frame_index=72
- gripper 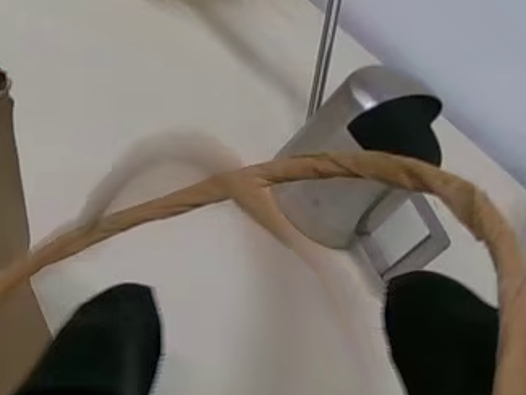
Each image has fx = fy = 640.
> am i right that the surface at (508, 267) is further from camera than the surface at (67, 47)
No.
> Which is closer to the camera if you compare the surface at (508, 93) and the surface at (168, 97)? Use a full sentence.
In this photo, of the surface at (508, 93) and the surface at (168, 97), the one closer to the camera is the surface at (168, 97).
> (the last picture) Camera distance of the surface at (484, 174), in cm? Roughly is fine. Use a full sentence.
The surface at (484, 174) appears at a camera distance of 60 cm.
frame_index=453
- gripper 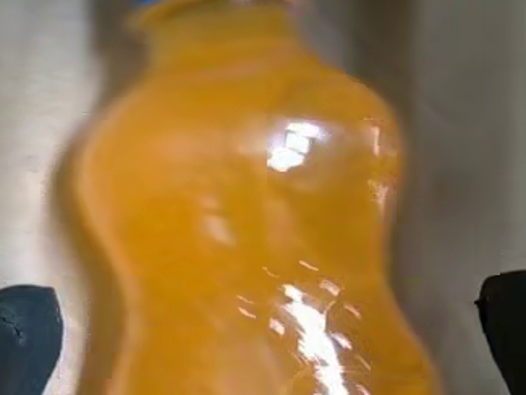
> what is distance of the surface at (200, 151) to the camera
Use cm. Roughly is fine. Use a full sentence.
The depth of the surface at (200, 151) is 10 cm.
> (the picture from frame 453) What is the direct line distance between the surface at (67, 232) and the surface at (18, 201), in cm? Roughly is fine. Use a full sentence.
The segment joining the surface at (67, 232) and the surface at (18, 201) has a length of 1 cm.
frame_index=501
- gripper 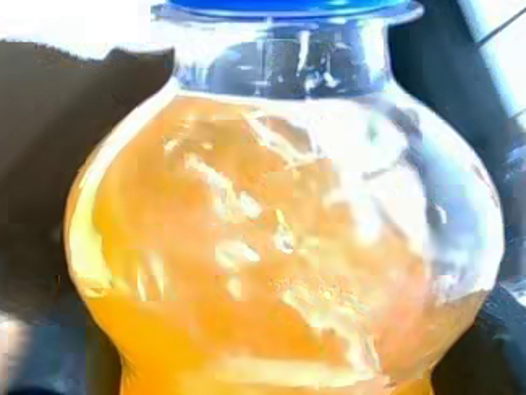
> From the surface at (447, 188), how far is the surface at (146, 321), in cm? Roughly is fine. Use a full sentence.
Measured in 3D, the distance from the surface at (447, 188) to the surface at (146, 321) is 4 cm.
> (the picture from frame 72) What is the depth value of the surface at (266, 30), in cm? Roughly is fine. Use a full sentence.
The distance from the camera to the surface at (266, 30) is 53 cm.
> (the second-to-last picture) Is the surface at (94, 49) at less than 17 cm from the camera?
Yes.
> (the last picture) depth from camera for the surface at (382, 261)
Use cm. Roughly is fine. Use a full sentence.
The surface at (382, 261) is at a depth of 7 cm.
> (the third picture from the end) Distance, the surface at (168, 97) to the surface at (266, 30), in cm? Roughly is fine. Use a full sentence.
The distance of the surface at (168, 97) from the surface at (266, 30) is about 15 cm.
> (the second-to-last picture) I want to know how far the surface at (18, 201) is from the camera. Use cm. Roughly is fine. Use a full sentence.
The surface at (18, 201) has a depth from the camera of 12 cm.
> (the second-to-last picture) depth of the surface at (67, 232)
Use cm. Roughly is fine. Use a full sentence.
Along the camera's viewing axis, the surface at (67, 232) is 13 cm out.
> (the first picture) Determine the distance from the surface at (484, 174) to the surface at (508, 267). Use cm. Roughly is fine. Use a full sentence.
The surface at (484, 174) and the surface at (508, 267) sit about 54 cm from each other.
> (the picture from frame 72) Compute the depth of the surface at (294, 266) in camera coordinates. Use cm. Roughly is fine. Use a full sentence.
The image puts the surface at (294, 266) at a depth of 38 cm.
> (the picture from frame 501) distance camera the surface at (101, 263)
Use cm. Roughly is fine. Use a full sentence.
The scene depth at the surface at (101, 263) is 7 cm.
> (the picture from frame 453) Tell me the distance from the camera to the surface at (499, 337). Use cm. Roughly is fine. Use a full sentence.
The range from the camera to the surface at (499, 337) is 10 cm.
